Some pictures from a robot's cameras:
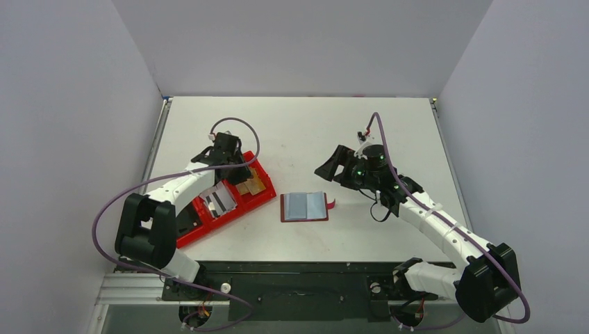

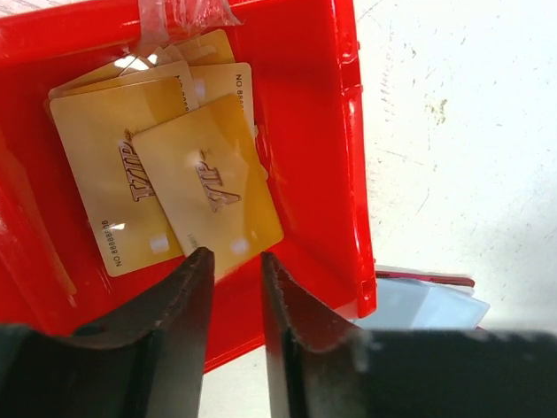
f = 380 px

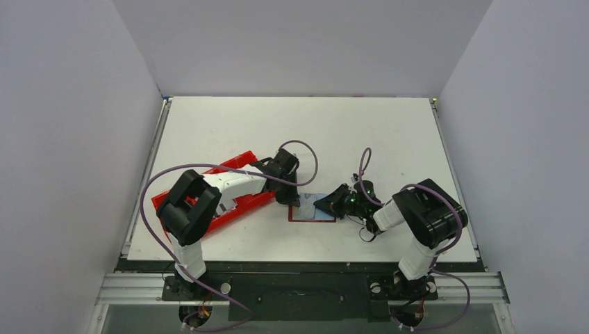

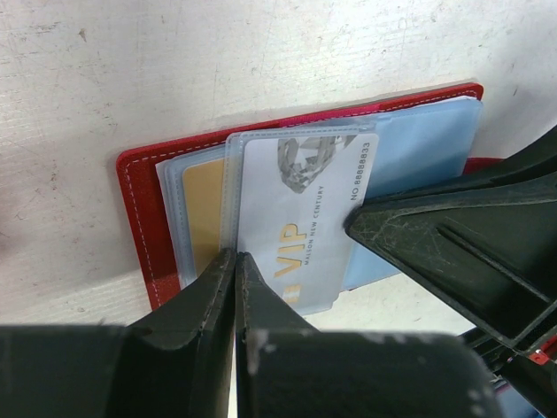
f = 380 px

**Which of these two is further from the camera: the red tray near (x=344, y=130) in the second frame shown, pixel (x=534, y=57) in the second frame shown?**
Pixel (x=534, y=57) in the second frame shown

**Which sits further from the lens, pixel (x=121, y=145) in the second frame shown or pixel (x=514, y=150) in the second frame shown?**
Pixel (x=514, y=150) in the second frame shown

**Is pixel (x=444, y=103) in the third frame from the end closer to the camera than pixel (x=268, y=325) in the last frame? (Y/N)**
N

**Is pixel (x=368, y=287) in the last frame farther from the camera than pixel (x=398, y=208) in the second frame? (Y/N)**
N

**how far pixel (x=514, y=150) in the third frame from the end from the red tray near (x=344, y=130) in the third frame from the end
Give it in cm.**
23.0 cm

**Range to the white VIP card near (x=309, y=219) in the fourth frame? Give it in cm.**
15.8 cm

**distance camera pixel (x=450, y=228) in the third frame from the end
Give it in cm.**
30.3 cm

